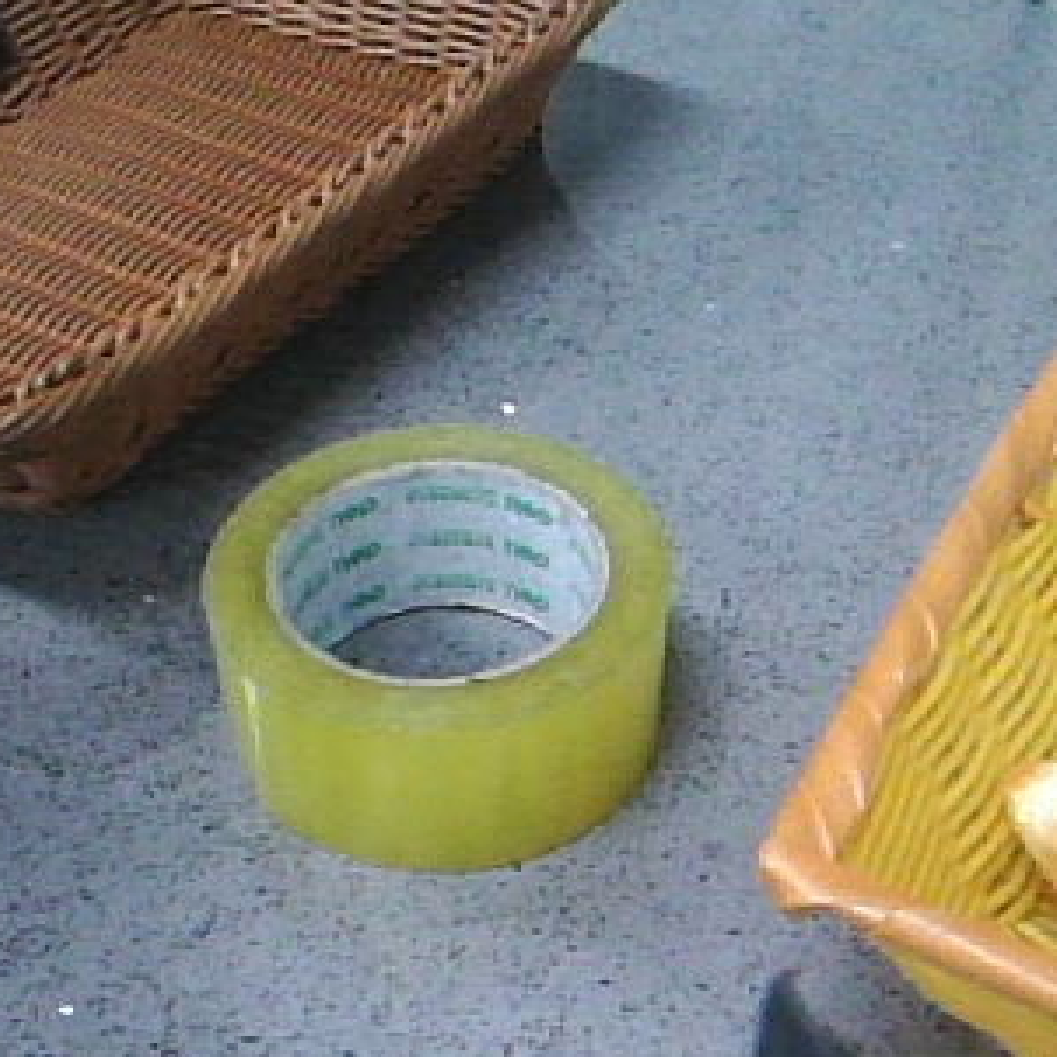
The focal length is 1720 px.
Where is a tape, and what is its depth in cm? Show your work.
Position in the image: (435, 775)
Opposite edges: (215, 649), (663, 649)
Span in pixels = 663 − 215 = 448 px
True span ≈ 10.2 cm
Distance = focal length × true span ÷ span in pixels = 1720 × 10.2 ÷ 448 = 39.2 cm
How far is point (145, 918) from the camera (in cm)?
39.9
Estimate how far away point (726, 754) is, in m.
0.426
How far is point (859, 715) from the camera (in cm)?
33.3
